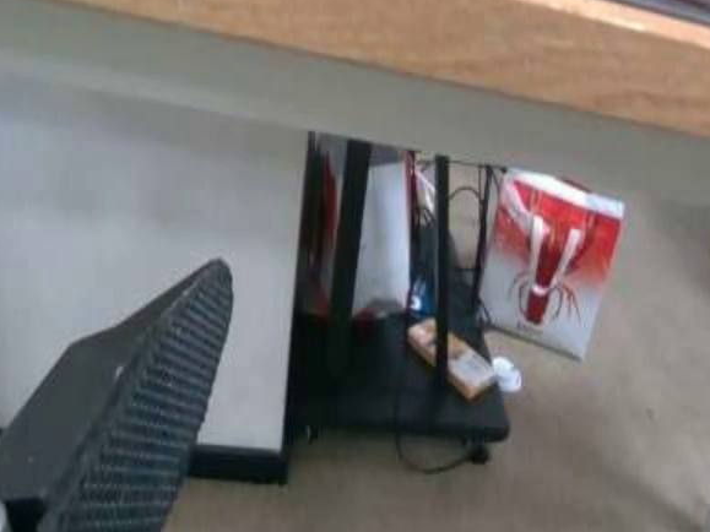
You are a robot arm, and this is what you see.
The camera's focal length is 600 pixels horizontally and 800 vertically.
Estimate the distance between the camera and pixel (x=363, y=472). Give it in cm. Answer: 107.0 cm
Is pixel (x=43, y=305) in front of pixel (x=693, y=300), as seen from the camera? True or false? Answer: true
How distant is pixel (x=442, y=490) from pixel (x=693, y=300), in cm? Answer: 116.8 cm
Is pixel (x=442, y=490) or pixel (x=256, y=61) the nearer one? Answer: pixel (x=256, y=61)
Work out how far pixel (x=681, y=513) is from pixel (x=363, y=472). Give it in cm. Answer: 61.1 cm
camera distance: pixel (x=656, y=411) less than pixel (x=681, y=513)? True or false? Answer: false
